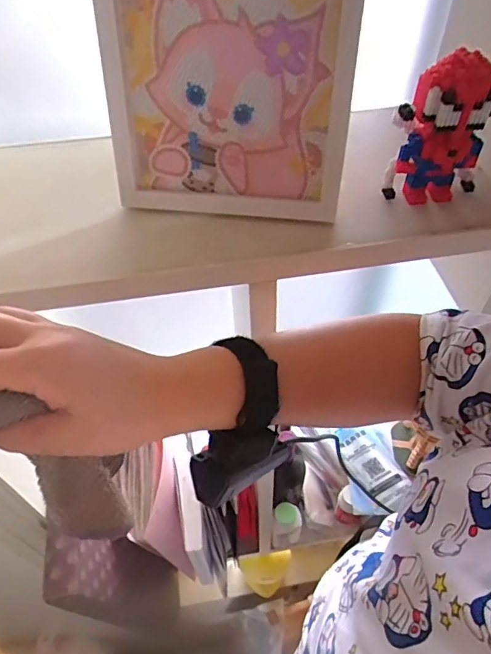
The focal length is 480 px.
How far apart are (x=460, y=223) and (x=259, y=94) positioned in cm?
18.3

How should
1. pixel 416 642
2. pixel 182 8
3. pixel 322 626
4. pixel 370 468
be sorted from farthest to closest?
pixel 370 468 > pixel 322 626 > pixel 182 8 > pixel 416 642

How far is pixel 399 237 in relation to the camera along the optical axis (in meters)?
0.372

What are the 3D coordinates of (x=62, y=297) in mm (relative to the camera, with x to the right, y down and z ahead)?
(-134, -21, 357)

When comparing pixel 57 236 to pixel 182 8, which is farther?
pixel 57 236

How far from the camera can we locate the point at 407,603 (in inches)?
10.35

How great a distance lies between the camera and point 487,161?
1.355 feet

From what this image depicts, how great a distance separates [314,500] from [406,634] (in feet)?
2.698

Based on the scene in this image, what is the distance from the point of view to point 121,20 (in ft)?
1.103

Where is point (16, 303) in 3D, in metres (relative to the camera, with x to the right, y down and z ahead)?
(-0.166, -0.017, 0.350)

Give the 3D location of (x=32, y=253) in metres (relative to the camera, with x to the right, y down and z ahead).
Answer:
(-0.167, -0.057, 0.382)

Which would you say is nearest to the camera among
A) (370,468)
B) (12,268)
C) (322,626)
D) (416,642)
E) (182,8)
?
(416,642)

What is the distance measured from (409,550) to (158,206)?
31.3 cm

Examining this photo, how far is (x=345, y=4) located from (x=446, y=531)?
32.9cm

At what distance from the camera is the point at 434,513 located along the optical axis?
28.6 cm

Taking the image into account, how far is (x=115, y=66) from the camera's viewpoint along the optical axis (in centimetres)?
34.6

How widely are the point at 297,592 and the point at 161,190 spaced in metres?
1.344

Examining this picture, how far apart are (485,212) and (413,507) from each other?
23.8cm

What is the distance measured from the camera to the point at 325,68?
33.6 centimetres

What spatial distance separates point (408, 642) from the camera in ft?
0.816

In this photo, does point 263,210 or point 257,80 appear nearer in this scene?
point 257,80

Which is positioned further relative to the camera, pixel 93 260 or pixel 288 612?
pixel 288 612

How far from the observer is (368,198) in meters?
0.419
